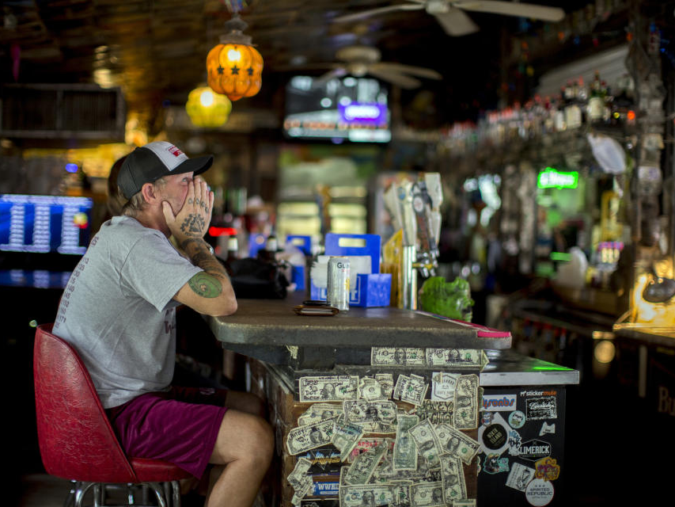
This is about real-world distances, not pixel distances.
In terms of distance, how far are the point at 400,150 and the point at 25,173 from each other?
592 centimetres

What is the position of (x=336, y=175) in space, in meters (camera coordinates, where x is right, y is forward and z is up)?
(-0.01, 10.84, 1.24)

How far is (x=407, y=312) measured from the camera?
2651 mm

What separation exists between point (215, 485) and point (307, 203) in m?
8.76

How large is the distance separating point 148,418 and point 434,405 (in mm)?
913

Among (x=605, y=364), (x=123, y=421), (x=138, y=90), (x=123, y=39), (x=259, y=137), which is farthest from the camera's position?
(x=259, y=137)

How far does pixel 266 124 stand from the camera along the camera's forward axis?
34.9ft

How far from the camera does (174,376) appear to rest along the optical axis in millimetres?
3057

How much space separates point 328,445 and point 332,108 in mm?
8262

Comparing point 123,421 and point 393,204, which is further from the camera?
point 393,204

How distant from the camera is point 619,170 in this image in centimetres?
502

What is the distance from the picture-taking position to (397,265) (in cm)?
307

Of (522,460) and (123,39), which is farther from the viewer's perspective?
(123,39)

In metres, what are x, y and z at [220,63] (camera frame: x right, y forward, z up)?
(-0.76, 4.45, 1.24)

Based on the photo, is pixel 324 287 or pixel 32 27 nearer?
pixel 324 287

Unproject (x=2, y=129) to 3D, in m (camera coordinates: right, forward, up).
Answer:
(-2.98, 6.10, 1.10)

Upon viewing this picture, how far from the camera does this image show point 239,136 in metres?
10.8

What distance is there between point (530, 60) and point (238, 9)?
356cm

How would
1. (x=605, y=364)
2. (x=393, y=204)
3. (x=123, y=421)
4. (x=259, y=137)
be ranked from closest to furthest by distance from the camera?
(x=123, y=421) → (x=393, y=204) → (x=605, y=364) → (x=259, y=137)

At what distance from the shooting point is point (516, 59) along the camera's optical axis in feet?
23.3

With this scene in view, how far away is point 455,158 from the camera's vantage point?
927 centimetres

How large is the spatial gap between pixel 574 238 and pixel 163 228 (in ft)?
19.2

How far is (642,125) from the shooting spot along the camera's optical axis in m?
4.64
